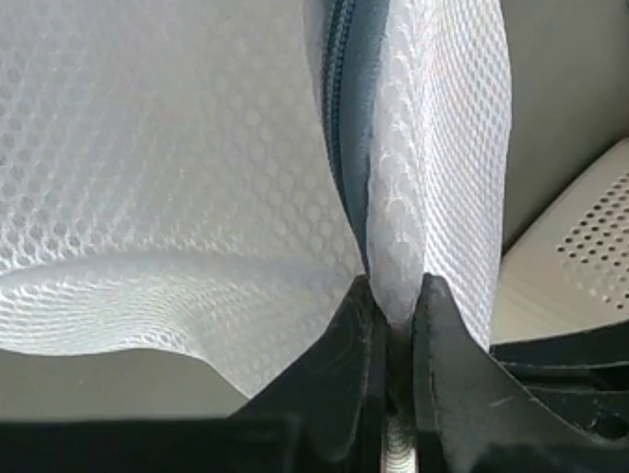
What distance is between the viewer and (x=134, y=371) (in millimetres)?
331

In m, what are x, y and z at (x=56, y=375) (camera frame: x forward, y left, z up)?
(0.301, 0.100, -0.054)

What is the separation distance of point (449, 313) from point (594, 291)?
1.417 ft

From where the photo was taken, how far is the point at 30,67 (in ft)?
0.539

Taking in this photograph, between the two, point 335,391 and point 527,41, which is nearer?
point 335,391

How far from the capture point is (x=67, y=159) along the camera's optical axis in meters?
0.168

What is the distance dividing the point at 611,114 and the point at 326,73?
1.758ft

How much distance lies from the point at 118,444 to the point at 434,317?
0.084 metres

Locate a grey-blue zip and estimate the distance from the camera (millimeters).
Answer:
[350,30], 123 millimeters

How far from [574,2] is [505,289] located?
0.216 metres

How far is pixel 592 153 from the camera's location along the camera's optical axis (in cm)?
59.9

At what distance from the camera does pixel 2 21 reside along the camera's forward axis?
16.2 centimetres

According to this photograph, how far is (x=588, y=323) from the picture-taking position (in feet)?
1.640

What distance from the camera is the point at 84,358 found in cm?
30.7

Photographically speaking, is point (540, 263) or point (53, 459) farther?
point (540, 263)

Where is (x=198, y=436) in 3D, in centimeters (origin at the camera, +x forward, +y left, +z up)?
(3.6, 0.5, -0.9)

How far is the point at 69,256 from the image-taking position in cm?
17.4

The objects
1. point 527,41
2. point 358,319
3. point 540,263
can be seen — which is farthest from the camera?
point 540,263
